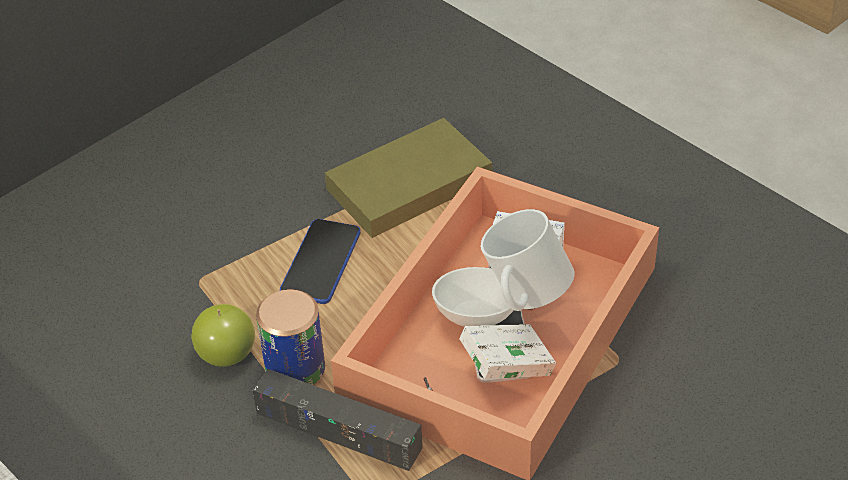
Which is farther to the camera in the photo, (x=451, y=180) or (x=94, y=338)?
(x=451, y=180)

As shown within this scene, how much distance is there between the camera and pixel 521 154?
205.9 centimetres

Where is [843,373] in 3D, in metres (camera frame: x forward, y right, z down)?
(1.758, 0.510, 0.162)

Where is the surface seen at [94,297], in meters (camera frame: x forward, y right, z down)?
(1.887, -0.431, 0.075)

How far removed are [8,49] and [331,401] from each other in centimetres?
66.1

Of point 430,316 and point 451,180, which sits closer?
point 430,316

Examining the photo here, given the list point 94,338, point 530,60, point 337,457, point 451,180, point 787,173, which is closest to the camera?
point 337,457

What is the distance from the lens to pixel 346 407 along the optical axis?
168.5cm

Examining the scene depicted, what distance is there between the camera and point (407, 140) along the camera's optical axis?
2.04 m

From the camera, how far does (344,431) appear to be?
167.9 cm

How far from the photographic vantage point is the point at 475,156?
6.590 feet

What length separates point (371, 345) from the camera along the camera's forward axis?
5.778 feet

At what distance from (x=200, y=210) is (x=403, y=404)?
1.587 feet

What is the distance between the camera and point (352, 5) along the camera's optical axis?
7.636 ft

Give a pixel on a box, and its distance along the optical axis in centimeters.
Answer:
(405,176), 198.4 centimeters

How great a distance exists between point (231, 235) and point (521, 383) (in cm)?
46.7

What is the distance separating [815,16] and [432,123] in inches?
58.92

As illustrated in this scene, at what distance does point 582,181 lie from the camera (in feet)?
6.61
